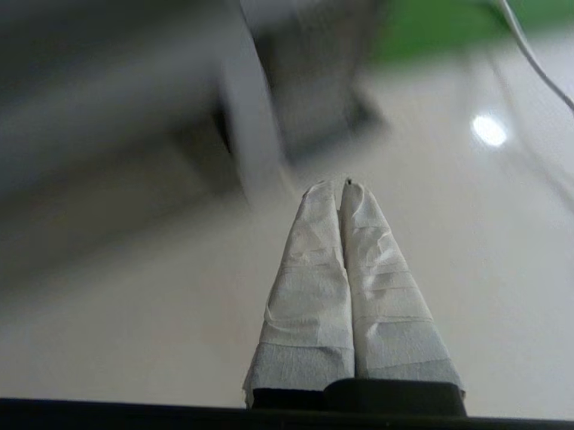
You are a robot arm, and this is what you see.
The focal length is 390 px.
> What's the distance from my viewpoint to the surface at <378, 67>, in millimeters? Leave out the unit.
479
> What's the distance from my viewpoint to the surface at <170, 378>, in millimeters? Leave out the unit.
417
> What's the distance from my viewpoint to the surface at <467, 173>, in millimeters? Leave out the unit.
458
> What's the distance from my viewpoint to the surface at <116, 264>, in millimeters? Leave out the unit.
435
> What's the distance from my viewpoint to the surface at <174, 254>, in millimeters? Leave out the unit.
439
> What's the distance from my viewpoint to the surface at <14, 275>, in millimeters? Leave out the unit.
430
